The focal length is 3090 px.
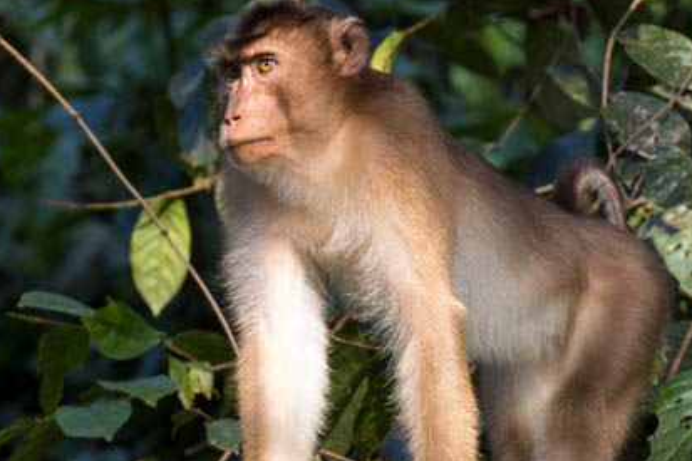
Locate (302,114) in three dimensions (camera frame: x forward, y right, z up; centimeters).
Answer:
(750, -11, 28)

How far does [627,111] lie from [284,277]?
99cm

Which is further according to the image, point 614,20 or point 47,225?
point 47,225

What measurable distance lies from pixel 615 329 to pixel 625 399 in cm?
19

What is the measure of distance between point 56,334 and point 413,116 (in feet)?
3.35

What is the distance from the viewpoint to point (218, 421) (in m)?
7.68

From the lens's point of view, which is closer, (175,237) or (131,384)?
(131,384)

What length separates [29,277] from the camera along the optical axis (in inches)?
567

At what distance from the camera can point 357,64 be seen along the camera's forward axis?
764cm

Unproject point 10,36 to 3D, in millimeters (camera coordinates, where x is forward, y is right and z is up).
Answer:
(15364, -1666, 967)

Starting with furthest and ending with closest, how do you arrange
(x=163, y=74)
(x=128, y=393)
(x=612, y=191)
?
(x=163, y=74)
(x=612, y=191)
(x=128, y=393)

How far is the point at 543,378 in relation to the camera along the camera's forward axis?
26.6 feet

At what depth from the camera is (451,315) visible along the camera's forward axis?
7.00 meters

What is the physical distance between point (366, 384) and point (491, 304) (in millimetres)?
414

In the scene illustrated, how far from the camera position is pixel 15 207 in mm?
14223

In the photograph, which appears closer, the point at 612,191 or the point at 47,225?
the point at 612,191

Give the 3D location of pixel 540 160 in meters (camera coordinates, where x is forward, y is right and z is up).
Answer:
(9.57, 0.60, 0.22)

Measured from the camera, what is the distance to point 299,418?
7.41 metres

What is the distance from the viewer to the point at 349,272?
7.64 meters

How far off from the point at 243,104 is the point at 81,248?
21.3 feet

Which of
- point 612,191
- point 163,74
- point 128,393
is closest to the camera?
point 128,393

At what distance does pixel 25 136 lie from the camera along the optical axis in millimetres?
12816

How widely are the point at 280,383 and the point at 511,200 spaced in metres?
0.83
